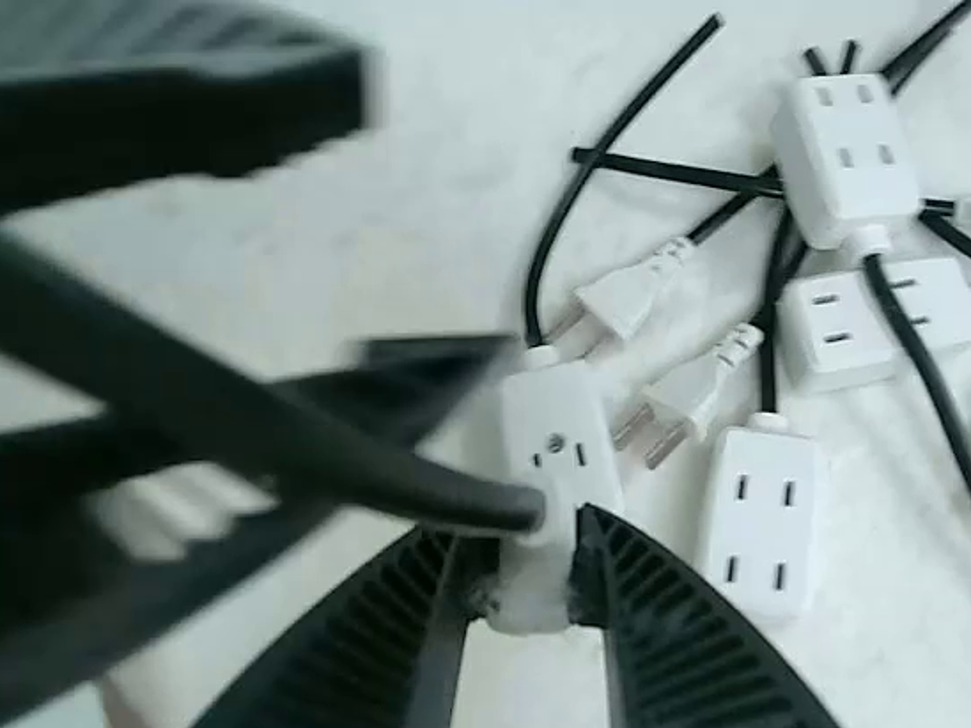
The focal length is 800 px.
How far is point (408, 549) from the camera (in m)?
0.12
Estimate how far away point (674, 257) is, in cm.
25.4
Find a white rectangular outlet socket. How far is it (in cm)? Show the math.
Location: (550, 411)
Opposite edges: (504, 457), (608, 434)
Span in the image = √((608 - 504)² + (457 - 434)²) = 107 px
Real span ≈ 3.2 cm
Distance = focal length · real span / span in the image = 800 · 3.2 / 107 = 23.9 cm
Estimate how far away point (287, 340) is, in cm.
27.6
